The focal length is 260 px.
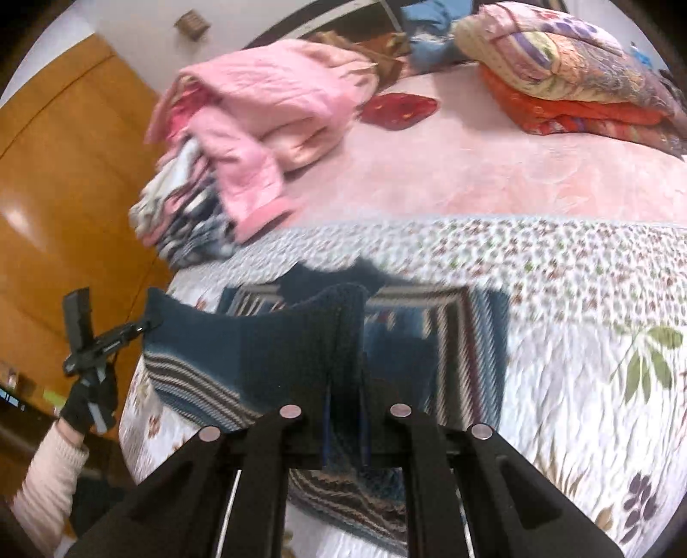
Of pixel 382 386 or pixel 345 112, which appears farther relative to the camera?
pixel 345 112

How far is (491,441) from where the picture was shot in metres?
0.060

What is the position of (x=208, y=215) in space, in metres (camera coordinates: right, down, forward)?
(-0.347, -0.199, 0.593)

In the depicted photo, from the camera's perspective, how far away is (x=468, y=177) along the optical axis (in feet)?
1.266

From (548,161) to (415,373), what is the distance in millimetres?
427

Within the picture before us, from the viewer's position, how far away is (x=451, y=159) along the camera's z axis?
43.0cm

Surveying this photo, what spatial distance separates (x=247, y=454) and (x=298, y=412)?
2.3 centimetres

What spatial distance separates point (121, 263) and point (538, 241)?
1.951 meters

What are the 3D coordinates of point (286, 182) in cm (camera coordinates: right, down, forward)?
(-16.0, -31.0, 68.1)

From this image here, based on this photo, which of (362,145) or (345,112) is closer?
(345,112)

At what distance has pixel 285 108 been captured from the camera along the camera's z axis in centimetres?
47.3

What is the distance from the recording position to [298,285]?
423mm

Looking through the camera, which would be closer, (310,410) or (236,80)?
(310,410)

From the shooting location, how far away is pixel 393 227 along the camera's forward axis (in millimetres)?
404

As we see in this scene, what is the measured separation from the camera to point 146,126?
112.1 cm

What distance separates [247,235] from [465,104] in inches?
25.76

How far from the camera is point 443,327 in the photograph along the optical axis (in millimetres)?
267

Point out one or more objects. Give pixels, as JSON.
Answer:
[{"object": "sweater", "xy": [257, 355]}, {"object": "wooden door", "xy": [56, 171]}]
